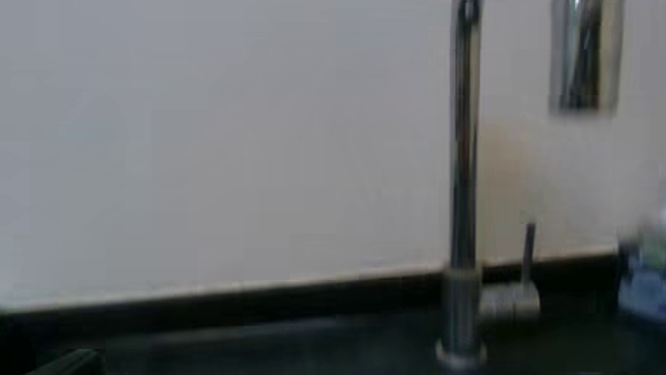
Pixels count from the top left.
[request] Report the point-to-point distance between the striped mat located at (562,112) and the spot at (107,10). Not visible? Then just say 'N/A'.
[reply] N/A
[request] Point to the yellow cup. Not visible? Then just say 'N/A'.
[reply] N/A
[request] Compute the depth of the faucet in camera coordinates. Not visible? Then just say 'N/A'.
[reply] 16.5 inches.
